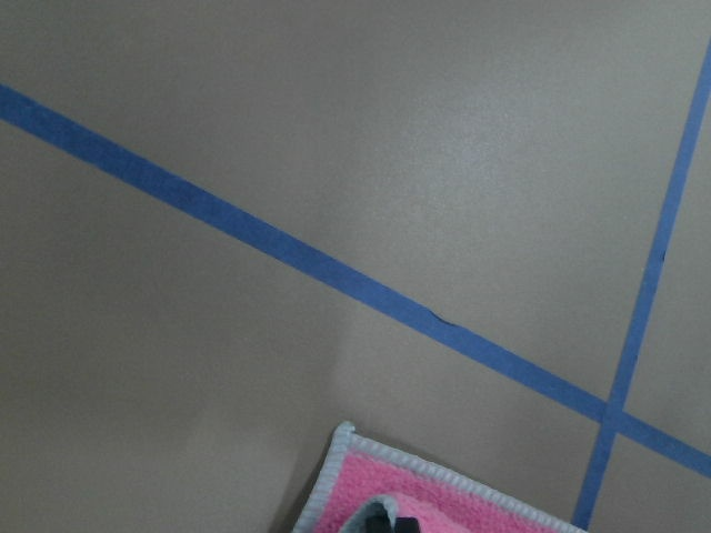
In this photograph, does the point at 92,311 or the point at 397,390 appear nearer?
the point at 92,311

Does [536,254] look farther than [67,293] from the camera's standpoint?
Yes

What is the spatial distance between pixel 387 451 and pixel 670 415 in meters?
0.149

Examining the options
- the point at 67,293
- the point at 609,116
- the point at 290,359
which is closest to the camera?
the point at 67,293

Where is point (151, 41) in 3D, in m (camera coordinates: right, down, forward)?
(-0.071, -0.079, 0.179)

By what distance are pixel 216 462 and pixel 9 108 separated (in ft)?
0.439

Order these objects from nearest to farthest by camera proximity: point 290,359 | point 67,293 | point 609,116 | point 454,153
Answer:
point 67,293 → point 290,359 → point 454,153 → point 609,116

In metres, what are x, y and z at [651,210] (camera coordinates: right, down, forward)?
(0.145, -0.029, 0.253)

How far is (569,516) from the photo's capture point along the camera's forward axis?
222 millimetres

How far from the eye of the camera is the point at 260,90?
19.0cm

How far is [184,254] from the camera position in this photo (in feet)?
0.584

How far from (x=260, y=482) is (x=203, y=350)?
2.00 inches

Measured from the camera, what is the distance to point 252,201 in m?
0.187

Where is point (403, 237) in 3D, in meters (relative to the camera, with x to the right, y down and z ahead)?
(0.019, -0.013, 0.206)

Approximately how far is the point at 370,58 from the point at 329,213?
0.066 metres

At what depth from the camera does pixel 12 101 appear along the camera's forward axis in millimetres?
164

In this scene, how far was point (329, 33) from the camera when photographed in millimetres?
201

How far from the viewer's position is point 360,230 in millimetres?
200

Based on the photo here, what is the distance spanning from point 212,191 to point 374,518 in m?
0.130

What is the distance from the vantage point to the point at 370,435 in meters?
0.195

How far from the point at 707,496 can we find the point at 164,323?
26.5 centimetres

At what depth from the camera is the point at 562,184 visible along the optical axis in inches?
9.22

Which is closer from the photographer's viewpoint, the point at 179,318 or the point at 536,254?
the point at 179,318
